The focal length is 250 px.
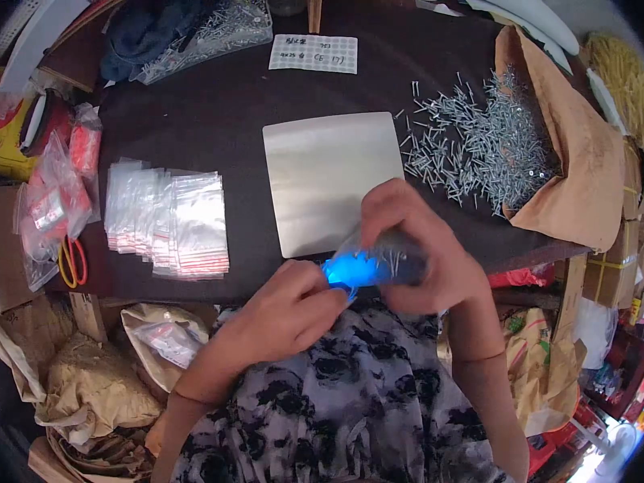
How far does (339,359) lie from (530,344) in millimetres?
635

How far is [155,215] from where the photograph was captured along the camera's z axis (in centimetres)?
29.3

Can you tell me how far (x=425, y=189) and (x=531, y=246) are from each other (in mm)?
261

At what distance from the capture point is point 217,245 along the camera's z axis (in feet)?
1.013

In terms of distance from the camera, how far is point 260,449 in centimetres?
15.5

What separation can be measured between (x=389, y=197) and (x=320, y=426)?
216mm

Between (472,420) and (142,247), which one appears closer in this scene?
(472,420)

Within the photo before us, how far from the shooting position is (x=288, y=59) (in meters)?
0.284

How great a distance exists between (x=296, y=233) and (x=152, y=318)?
1.180 ft

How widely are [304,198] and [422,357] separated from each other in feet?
1.215

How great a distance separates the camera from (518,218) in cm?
30.4

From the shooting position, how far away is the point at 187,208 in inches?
11.79

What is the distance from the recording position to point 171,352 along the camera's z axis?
426 mm

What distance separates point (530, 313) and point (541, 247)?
0.993ft

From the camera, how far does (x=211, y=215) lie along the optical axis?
0.307 meters

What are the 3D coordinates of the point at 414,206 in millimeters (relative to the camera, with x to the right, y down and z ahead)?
(66, -25, 169)

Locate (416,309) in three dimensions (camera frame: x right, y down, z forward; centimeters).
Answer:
(7.2, 5.1, 17.4)

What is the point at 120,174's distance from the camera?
281 mm

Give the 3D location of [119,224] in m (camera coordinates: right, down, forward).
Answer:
(-0.309, -0.026, 0.283)
